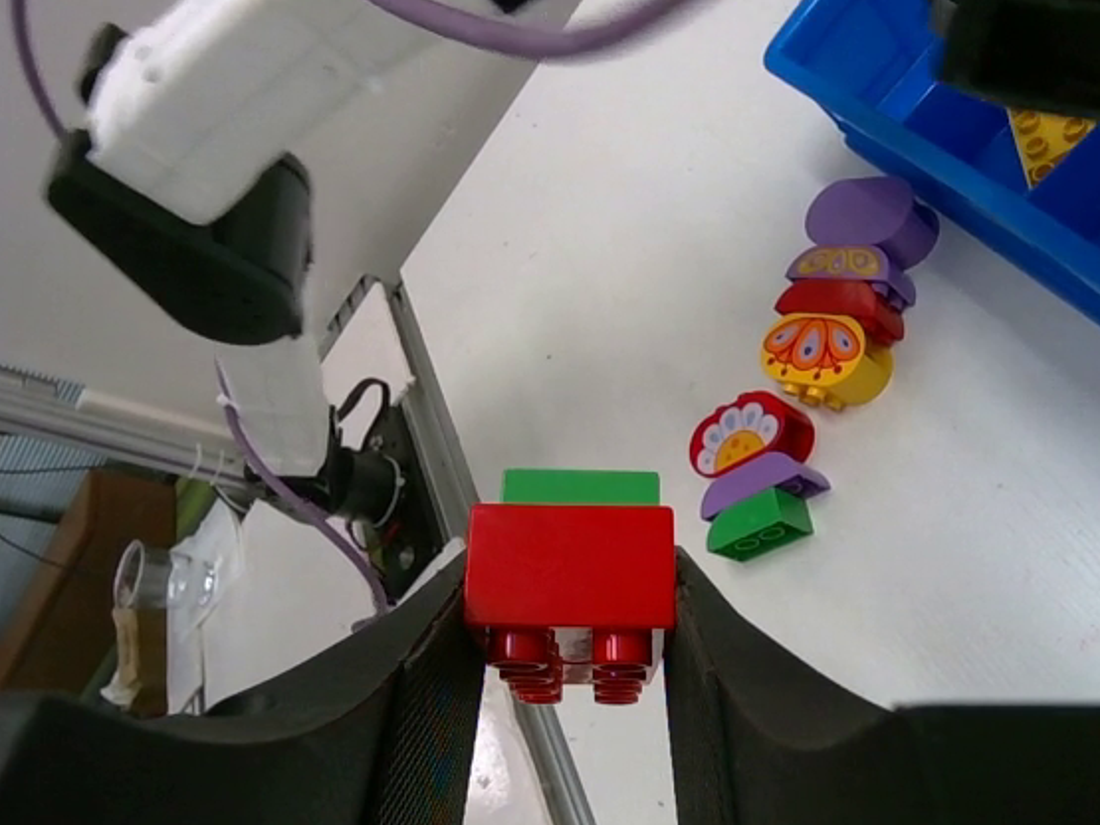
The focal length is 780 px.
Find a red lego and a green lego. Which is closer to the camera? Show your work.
Red lego: pixel (567, 584), depth ≈ 11.6 cm
Green lego: pixel (762, 524), depth ≈ 39.8 cm
Compare the depths: 11.6 < 39.8
Closer: red lego
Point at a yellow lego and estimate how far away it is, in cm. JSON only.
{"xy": [1049, 137], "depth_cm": 35.0}
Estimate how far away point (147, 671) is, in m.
2.255
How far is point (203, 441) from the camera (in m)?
0.956
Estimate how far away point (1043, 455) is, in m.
0.341
